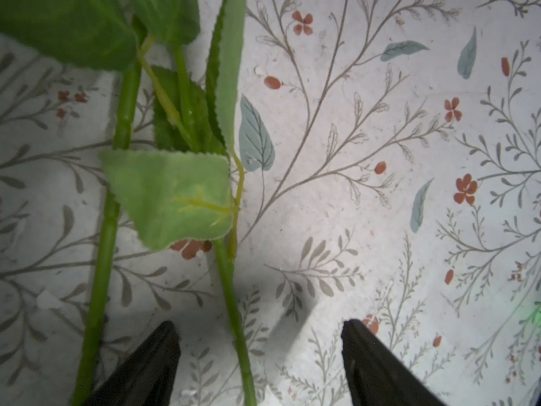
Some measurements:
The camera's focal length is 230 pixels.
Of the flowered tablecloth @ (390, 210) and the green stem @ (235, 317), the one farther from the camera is the flowered tablecloth.
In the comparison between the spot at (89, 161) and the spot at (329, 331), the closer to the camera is the spot at (89, 161).
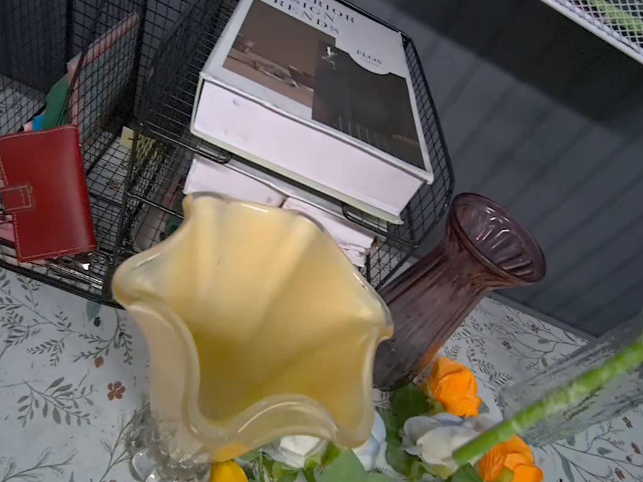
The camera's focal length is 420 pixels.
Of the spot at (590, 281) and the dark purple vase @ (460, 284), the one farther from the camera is the spot at (590, 281).
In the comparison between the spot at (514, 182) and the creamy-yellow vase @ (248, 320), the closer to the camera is the creamy-yellow vase @ (248, 320).
